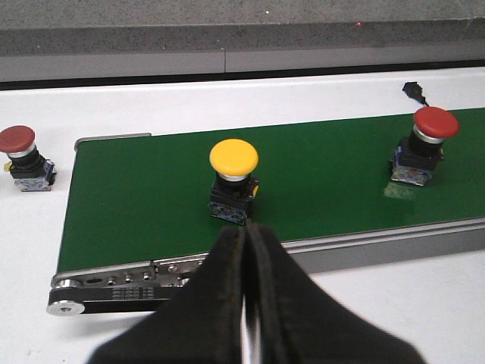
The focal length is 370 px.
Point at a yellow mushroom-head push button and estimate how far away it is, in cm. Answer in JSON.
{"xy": [233, 157], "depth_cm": 28.4}
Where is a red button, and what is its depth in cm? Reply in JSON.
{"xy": [435, 121], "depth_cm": 32.4}
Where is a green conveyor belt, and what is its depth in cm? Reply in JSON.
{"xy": [139, 196], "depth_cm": 35.2}
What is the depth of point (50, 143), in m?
0.48
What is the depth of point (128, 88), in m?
0.56
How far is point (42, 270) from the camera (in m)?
0.37
